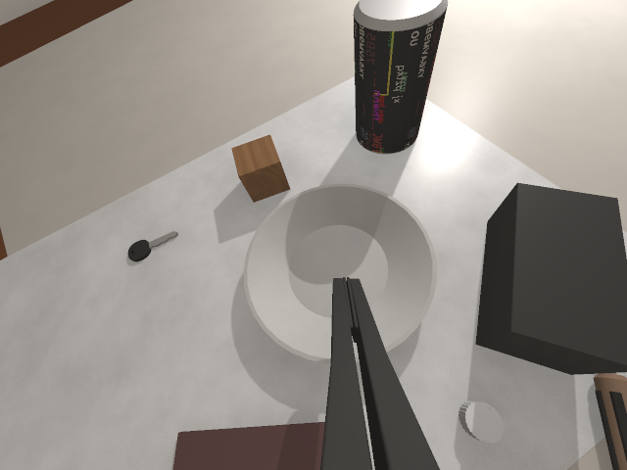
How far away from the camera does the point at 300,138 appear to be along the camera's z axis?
1.042ft

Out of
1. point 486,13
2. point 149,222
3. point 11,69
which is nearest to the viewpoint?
point 149,222

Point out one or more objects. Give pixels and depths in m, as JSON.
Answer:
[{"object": "plate", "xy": [338, 248], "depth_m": 0.237}, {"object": "cap", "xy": [481, 421], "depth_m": 0.159}, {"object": "block", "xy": [555, 281], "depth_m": 0.153}, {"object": "screwdriver", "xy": [613, 415], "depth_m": 0.151}, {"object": "key", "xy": [146, 247], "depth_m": 0.270}, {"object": "can", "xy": [394, 69], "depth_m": 0.205}]

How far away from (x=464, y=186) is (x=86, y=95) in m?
0.582

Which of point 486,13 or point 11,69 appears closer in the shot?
point 486,13

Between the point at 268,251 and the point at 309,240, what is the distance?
3.7cm

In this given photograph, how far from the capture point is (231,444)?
0.588 ft

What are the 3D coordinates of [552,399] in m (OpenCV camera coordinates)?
(0.149, 0.103, 0.169)

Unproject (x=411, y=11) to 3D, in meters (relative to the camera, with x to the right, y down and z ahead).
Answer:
(0.067, -0.152, 0.183)

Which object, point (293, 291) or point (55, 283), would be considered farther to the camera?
point (55, 283)

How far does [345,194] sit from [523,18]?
38.0 cm

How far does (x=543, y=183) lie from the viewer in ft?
0.791

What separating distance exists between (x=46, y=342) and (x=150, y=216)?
0.141 m

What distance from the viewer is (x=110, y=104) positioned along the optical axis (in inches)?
16.60

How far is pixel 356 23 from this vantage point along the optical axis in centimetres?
19.9

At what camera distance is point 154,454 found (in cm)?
18.7

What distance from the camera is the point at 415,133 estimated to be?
0.271 m

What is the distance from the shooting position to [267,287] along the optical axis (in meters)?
0.219
